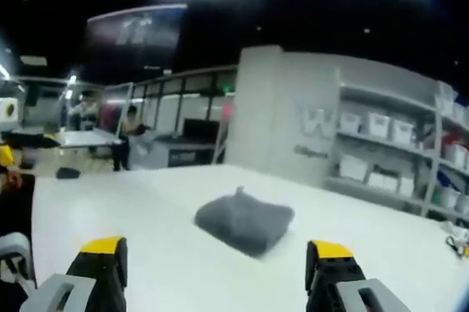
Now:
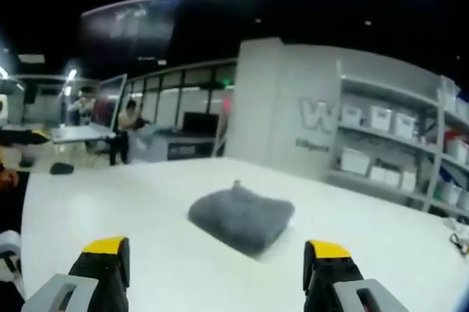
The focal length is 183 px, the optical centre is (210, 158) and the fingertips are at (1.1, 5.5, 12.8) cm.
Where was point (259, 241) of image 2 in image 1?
[261, 244]
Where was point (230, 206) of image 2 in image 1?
[234, 211]
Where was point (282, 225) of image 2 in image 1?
[282, 228]
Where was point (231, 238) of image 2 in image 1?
[235, 241]
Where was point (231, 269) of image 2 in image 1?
[235, 269]
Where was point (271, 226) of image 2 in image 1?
[272, 230]
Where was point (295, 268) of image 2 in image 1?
[294, 270]
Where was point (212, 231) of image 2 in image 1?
[217, 234]
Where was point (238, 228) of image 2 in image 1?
[241, 232]
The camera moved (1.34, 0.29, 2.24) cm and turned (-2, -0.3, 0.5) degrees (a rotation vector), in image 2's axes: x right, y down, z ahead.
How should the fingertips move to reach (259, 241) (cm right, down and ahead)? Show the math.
In image 1: (261, 244)
Lens distortion: too large to triangulate
Depth by eye ≈ 28.6 cm
Right of the camera ≈ 8.4 cm
Down from the camera ≈ 14.3 cm
From the fingertips = (right, down, depth) - fingertips = (8.4, 14.3, 28.6) - (1.1, 5.5, 12.8) = (7.3, 8.8, 15.8) cm
Is that point where the fingertips would close? no
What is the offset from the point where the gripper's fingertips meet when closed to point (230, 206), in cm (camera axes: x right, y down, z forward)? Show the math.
In image 1: (234, 211)
Lens distortion: small
Without the rotation = (234, 211) rotated by (2, 0.3, -0.5) degrees = (235, 204)
Shift in x = 235 - 230 = 5 px, too small to triangulate
Depth by eye ≈ 38.0 cm
Right of the camera ≈ 4.2 cm
Down from the camera ≈ 10.2 cm
From the fingertips = (right, down, depth) - fingertips = (4.2, 10.2, 38.0) - (1.1, 5.5, 12.8) = (3.1, 4.7, 25.2) cm
Is that point where the fingertips would close? no
